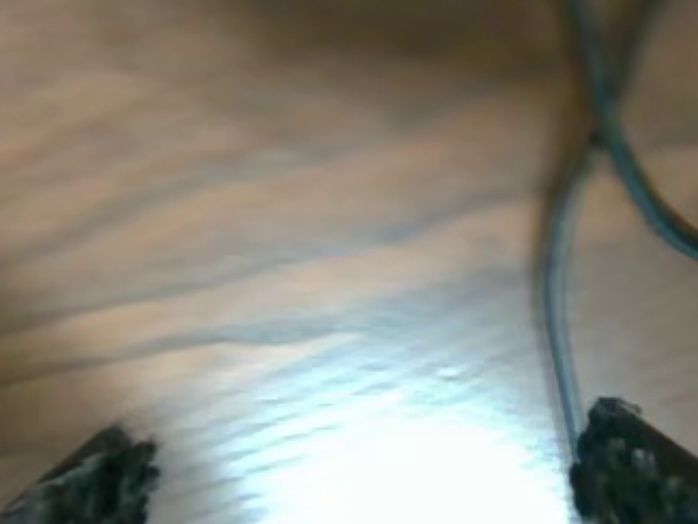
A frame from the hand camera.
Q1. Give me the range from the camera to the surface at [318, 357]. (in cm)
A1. 19.3 cm from the camera.

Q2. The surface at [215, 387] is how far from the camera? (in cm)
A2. Somewhere near 19.6 cm.

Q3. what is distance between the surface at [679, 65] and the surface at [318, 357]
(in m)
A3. Close to 0.121 m.

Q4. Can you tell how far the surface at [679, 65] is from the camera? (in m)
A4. Roughly 0.175 m.

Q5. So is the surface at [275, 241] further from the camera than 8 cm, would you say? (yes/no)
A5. yes

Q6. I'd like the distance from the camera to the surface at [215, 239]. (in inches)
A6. Close to 7.4 in.

